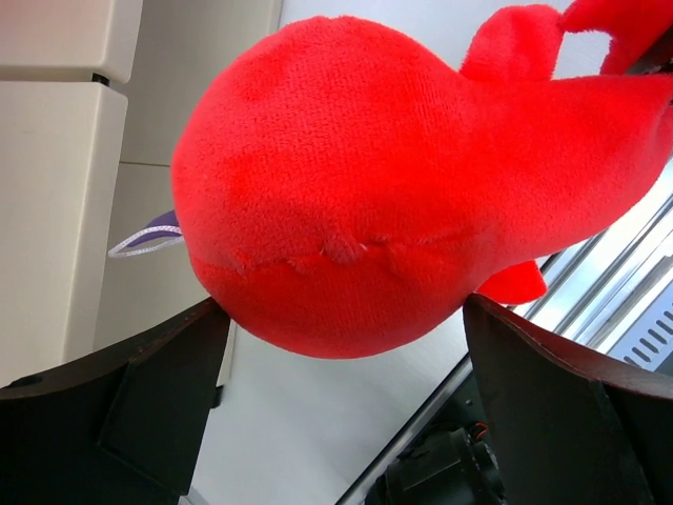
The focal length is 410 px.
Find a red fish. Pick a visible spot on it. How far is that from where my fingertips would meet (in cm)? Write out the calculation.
Where the fingertips would meet: at (344, 306), depth ≈ 14.9 cm
Red fish: at (363, 184), depth ≈ 10.5 cm
Ahead = object depth - fingertip depth = 10.5 - 14.9 = -4.4 cm
Right of the fingertips ≈ 0.5 cm
Down from the fingertips ≈ -3.7 cm
Total distance = √(ahead² + right² + down²) = √((-4.4)² + 0.5² + (-3.7)²) = 5.8 cm
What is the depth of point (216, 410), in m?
0.453
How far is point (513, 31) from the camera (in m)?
0.142
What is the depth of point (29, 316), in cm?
23.7
